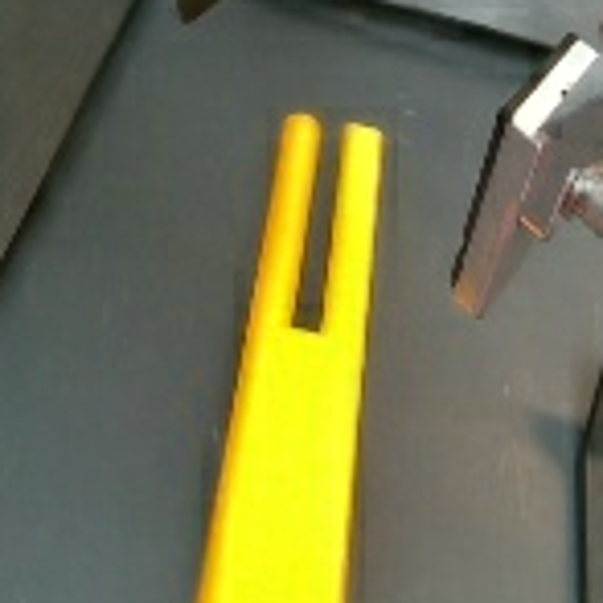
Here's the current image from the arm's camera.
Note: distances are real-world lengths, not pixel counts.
The distance from pixel [309, 272] to pixel [198, 498] is 7 cm.
The distance from pixel [301, 10] to pixel [375, 149] is 9 cm.
The distance from pixel [523, 596] to pixel [207, 510] is 10 cm.
The image puts pixel [198, 498] at a depth of 20 cm.
Between pixel [2, 432] and pixel [301, 10], the nearer to the camera turns out to be pixel [2, 432].
In the depth comparison of pixel [207, 510] and pixel [375, 149], the closer one is pixel [207, 510].
Pixel [523, 596] has a depth from the camera of 20 cm.
Seen from the camera, pixel [309, 272] lies at a depth of 24 cm.
